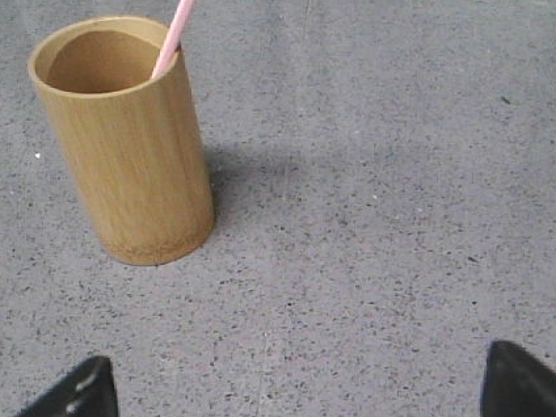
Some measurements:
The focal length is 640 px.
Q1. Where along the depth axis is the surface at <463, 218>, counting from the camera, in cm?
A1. Approximately 42.2 cm.

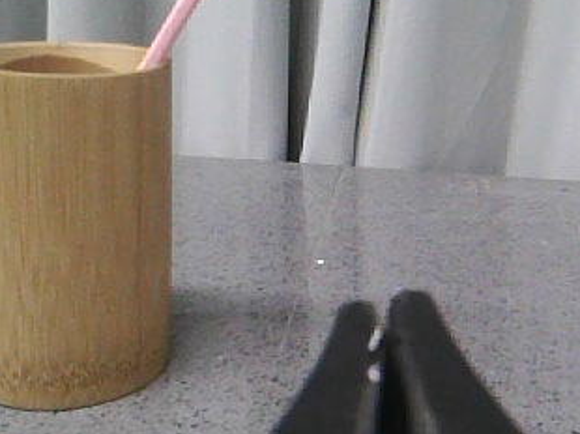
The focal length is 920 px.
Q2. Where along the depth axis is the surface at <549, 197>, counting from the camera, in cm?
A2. Approximately 64.5 cm.

